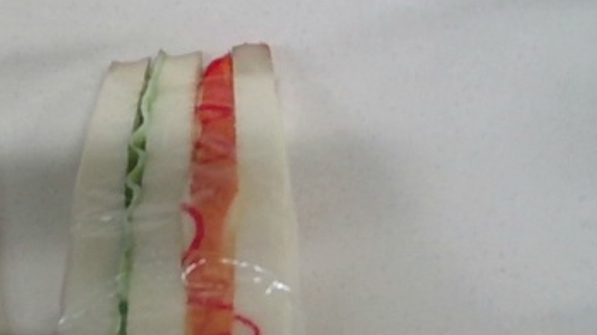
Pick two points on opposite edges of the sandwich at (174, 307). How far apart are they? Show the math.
Actual size ≈ 5.2 cm
Endpoints: (62, 297), (301, 320)
Size in the image = sqrt((301 - 62)^2 + (320 - 297)^2) = 240 px
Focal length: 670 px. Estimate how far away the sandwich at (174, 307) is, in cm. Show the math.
Depth = focal length * actual size / size in the image = 670 * 5.2 / 240 = 14.5 cm
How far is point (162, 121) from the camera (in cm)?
17.6
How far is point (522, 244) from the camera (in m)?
0.20
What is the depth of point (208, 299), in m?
0.14
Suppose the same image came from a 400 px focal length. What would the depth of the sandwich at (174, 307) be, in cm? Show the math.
Depth = focal length * actual size / size in the image = 400 * 5.2 / 240 = 8.7 cm
